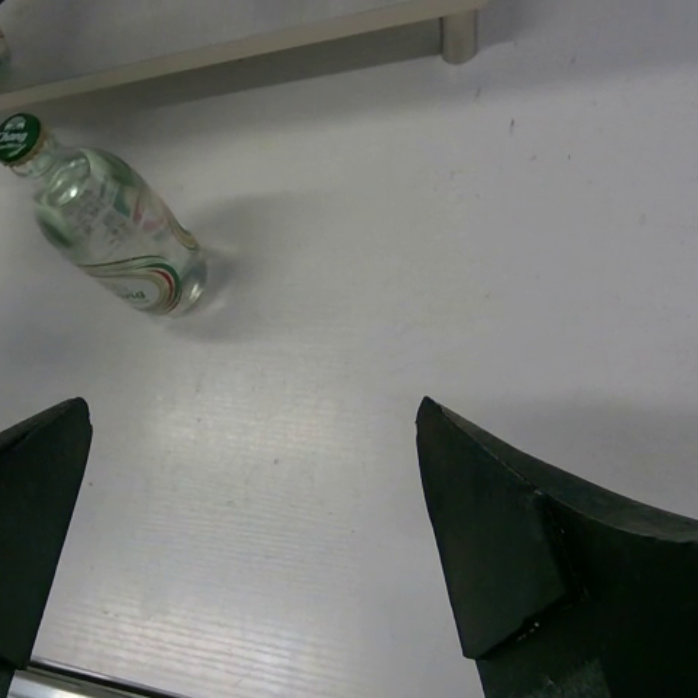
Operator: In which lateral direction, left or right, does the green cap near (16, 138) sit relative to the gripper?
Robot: Left
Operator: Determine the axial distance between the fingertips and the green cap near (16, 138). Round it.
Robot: About 6 in
